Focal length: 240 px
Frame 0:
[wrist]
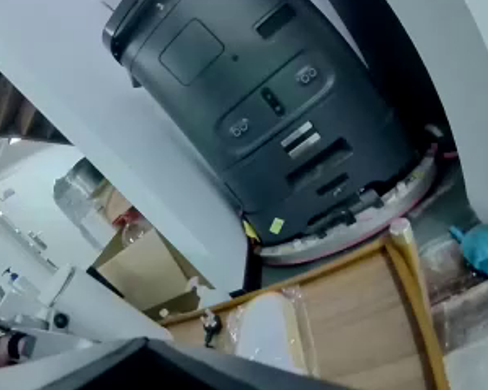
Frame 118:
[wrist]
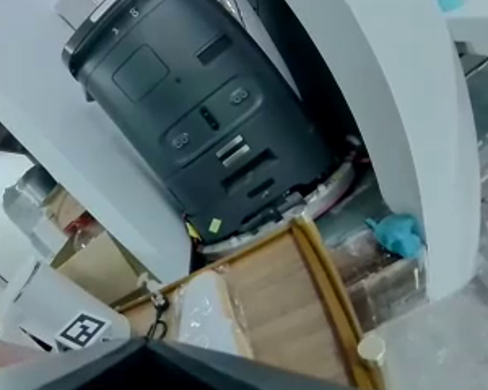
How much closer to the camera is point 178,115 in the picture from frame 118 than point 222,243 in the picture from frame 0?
5.9 inches.
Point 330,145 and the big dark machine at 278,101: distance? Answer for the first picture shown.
7.7 inches.
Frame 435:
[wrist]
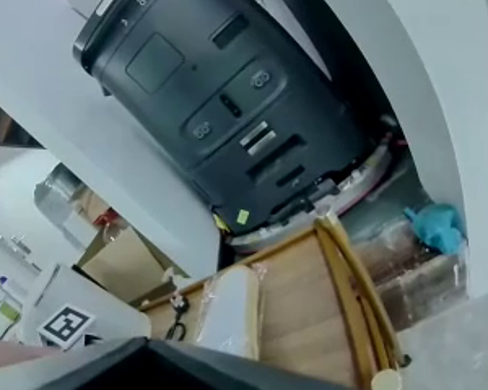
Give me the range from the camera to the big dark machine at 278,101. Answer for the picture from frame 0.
27.3 inches.
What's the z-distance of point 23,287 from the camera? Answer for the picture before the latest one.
11.5 inches.
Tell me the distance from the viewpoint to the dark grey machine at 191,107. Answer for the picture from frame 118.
30.0 inches.
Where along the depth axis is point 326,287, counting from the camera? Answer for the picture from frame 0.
13.6 inches.
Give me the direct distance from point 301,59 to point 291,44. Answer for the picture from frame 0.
1.8 inches.
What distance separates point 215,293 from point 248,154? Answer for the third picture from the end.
17.3 inches.
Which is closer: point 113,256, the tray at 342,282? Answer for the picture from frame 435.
The tray at 342,282.
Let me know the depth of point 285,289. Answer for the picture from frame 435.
14.2 inches.
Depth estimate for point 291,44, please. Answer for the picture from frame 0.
25.2 inches.
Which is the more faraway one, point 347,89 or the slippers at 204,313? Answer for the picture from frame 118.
Point 347,89.
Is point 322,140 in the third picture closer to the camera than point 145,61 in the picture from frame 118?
No.
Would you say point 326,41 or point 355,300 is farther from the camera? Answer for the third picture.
Point 326,41.
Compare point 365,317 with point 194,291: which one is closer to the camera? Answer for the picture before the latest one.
Point 194,291.
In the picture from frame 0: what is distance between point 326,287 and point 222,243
23.9 inches.
